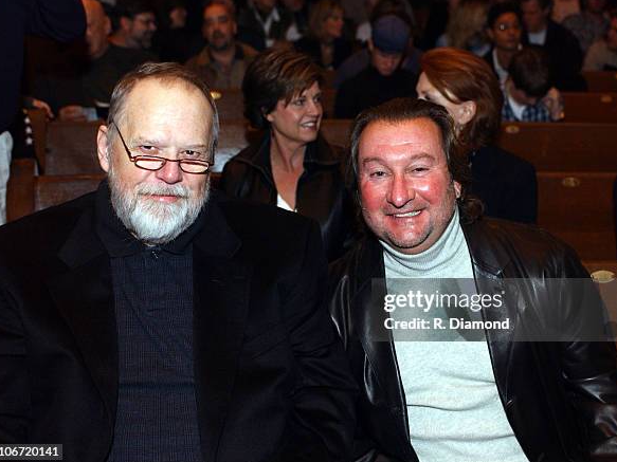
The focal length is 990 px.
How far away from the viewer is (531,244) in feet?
8.82

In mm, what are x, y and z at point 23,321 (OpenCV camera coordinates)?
(-682, 218, 2378)

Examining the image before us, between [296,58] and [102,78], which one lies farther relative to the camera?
[102,78]

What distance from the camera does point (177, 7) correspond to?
8.97 m

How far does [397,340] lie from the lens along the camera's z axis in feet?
8.74

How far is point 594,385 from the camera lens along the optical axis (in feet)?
8.40

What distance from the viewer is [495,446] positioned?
2.59m

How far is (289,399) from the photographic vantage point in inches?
101

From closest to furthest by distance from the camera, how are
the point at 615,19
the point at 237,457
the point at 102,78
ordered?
1. the point at 237,457
2. the point at 102,78
3. the point at 615,19

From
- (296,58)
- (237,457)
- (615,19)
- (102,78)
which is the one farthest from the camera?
(615,19)

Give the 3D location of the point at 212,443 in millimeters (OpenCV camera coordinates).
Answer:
(-231, 510, 2376)

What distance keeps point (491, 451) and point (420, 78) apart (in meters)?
1.86

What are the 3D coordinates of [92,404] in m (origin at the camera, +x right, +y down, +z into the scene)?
(-0.51, 0.41, 2.36)

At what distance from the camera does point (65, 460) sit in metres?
2.33

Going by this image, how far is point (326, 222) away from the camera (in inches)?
151

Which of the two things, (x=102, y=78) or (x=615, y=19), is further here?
(x=615, y=19)

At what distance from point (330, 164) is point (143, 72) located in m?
1.59

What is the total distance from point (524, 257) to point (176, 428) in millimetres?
1023

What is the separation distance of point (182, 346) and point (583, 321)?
1056mm

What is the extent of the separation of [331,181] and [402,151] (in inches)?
52.6

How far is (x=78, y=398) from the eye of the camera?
2354 millimetres

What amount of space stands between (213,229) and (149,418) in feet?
1.76

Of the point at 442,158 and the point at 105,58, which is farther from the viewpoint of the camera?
the point at 105,58
